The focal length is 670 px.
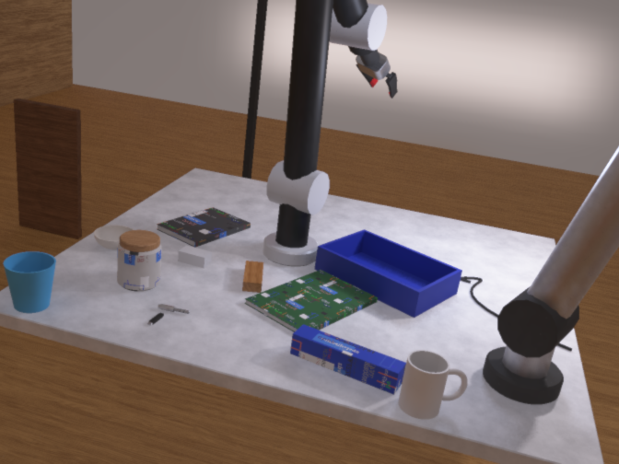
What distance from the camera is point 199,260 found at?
1443mm

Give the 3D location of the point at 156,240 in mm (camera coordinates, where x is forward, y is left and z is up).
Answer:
(1306, 301, -17)

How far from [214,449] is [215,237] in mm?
721

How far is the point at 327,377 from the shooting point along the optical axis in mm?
1129

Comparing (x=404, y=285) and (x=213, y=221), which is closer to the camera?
(x=404, y=285)

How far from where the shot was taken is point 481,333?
133.4cm

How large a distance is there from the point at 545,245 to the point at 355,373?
3.012 ft

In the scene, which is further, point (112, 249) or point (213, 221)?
point (213, 221)

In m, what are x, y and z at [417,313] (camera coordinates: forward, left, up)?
(1.365, -0.218, -0.165)

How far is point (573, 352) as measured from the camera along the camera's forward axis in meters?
1.31

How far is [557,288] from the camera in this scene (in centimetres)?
106.9

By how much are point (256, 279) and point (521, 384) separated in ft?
1.80

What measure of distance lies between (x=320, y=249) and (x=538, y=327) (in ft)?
1.76

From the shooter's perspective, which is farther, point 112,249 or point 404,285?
point 112,249

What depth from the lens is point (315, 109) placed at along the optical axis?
1394mm

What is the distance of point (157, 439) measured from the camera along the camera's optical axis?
6.408 ft

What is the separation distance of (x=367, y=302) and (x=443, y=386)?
35.3 cm

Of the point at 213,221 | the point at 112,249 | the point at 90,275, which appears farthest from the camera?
the point at 213,221

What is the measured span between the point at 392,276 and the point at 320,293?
216 mm

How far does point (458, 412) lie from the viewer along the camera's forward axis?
1084 millimetres

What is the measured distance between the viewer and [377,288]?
1405 millimetres

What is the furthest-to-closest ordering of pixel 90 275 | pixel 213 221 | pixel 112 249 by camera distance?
pixel 213 221
pixel 112 249
pixel 90 275

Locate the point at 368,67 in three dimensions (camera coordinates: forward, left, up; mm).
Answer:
(1637, -144, 399)
